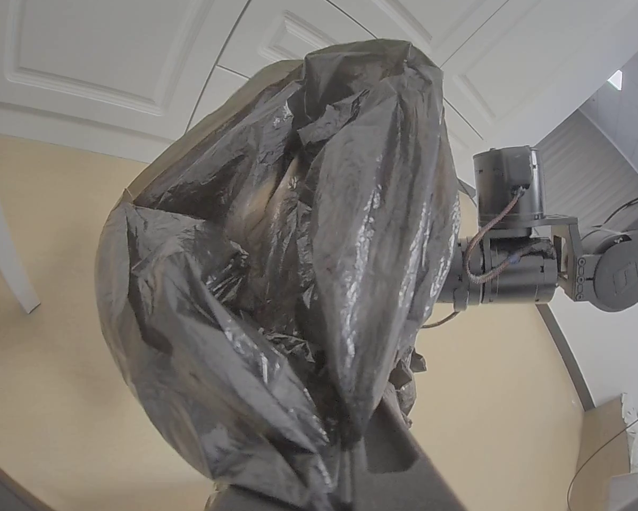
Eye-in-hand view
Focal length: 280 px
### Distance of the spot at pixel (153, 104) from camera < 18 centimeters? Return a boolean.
false

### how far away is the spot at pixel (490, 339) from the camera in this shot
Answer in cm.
approximately 101.2 centimeters

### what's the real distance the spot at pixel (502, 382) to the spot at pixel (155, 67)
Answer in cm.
approximately 138.2 centimeters

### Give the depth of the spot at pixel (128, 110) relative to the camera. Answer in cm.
approximately 39.2 centimeters

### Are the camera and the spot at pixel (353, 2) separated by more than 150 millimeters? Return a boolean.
true

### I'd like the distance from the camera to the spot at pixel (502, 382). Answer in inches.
approximately 35.3 inches

